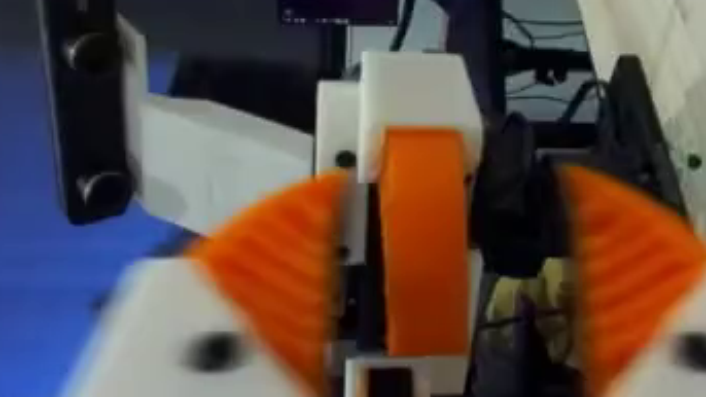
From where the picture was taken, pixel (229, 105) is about 0.352 metres away.
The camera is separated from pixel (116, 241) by 2.640 metres.
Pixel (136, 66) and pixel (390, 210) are 0.177 metres apart.
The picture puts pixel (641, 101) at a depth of 0.443 metres.
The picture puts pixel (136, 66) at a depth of 0.325 metres.
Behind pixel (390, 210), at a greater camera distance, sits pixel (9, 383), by 2.244 metres.
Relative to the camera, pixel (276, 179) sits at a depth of 0.305 metres.
